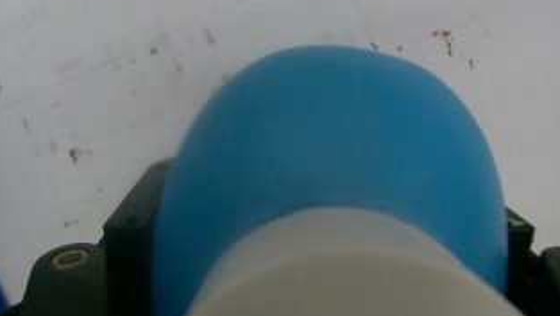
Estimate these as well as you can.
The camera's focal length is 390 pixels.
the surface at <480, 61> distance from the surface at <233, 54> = 0.130 meters
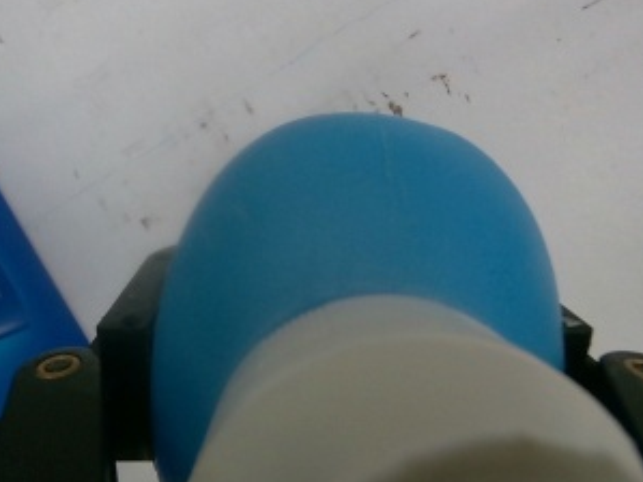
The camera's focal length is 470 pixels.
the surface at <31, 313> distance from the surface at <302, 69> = 0.229 meters
